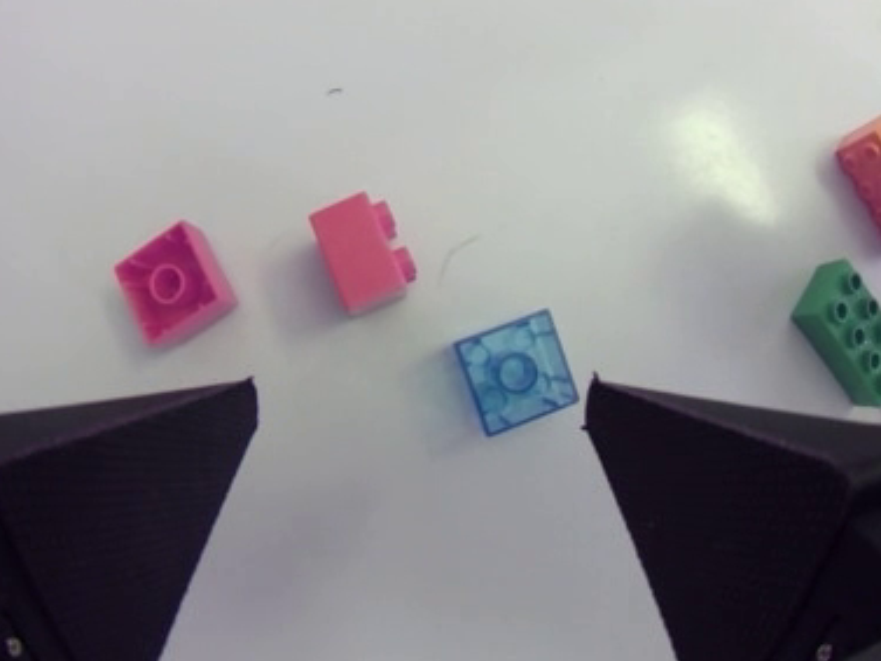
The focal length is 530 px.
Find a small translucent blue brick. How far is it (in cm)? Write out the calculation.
Location: (512, 356)
Endpoints: (471, 389), (564, 356)
Size in pixels = √((564 − 471)² + (389 − 356)²) = 99 px
Physical size ≈ 3.1 cm
Depth = focal length × physical size ÷ size in pixels = 530 × 3.1 ÷ 99 = 16.6 cm
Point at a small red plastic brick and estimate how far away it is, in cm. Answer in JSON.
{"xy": [174, 283], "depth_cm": 16.8}
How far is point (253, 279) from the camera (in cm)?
18.4
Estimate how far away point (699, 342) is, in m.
0.181
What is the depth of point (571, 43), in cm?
20.1
